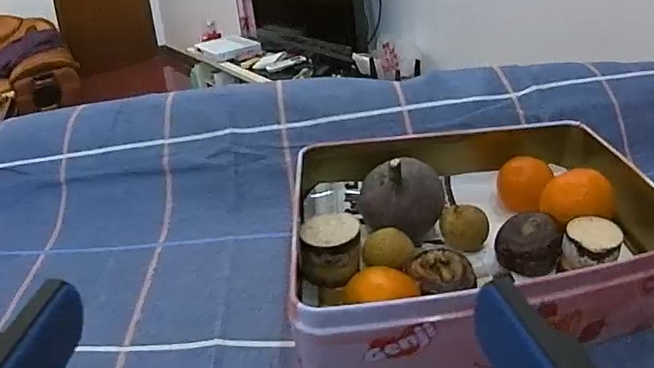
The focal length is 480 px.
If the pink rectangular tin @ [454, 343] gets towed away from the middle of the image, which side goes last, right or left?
left
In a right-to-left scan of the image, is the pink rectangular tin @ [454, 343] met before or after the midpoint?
before
